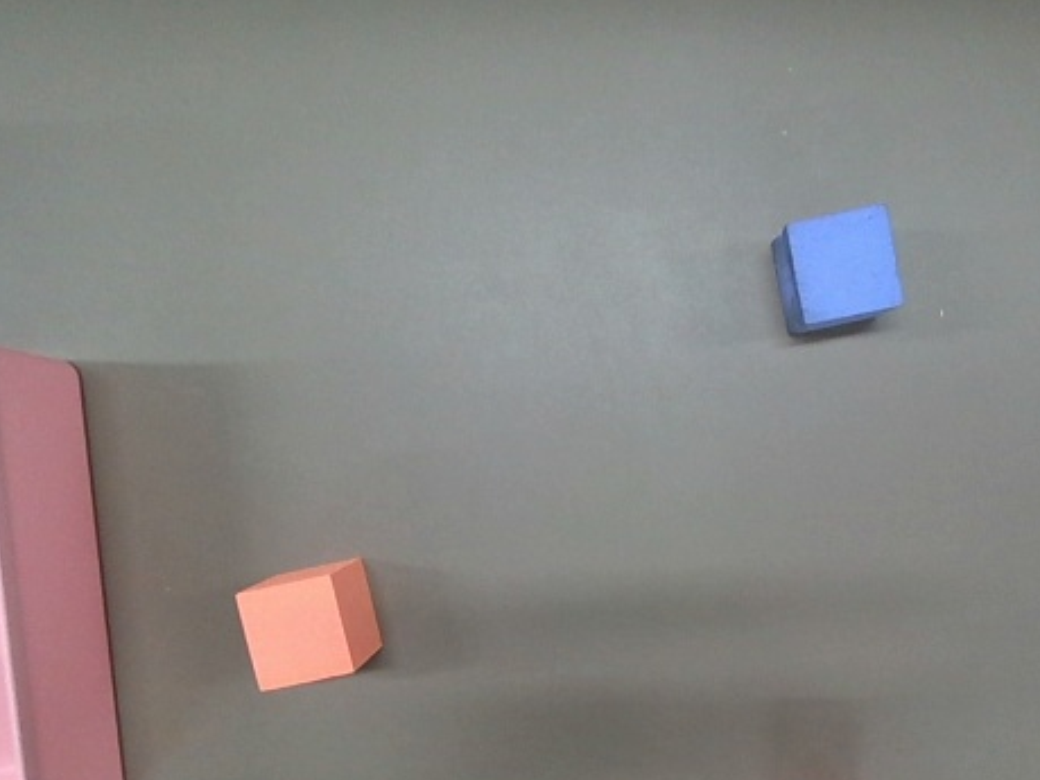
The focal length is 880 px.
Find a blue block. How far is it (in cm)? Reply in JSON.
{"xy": [835, 263], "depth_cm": 50.1}
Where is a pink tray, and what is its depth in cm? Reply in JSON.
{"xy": [21, 772], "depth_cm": 48.3}
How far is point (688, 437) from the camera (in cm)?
57.0
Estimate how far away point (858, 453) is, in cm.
57.1
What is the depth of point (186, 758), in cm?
59.6
